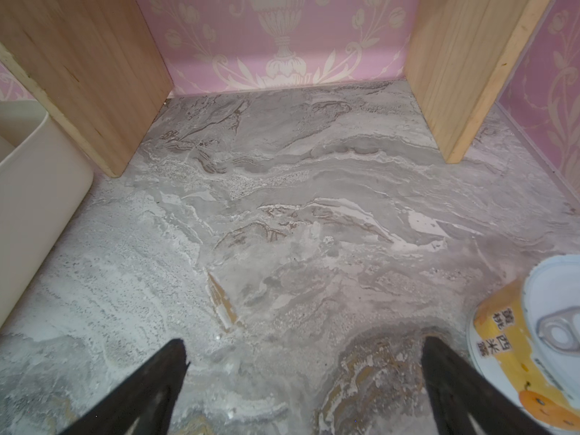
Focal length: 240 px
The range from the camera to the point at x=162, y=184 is 11.1in.
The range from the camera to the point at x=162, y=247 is 9.2in.
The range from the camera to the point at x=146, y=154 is 12.5in.
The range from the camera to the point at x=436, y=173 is 9.8in.
